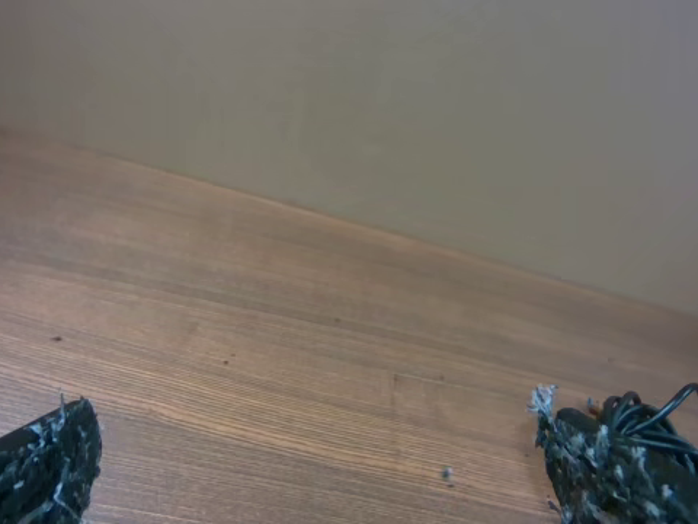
the plain beige wall near (445, 117)–the spot at (493, 243) distance: 18.7 cm
the spot at (537, 428) or the plain beige wall near (445, 117) nearer camera: the spot at (537, 428)
camera depth of the spot at (381, 249): 58.8 cm
camera range to the spot at (80, 34): 53.3 cm
the spot at (493, 243) or the spot at (548, 86) farther away: the spot at (493, 243)
range the spot at (343, 264) to the spot at (80, 34): 40.7 cm
the spot at (343, 264) depth: 52.7 cm
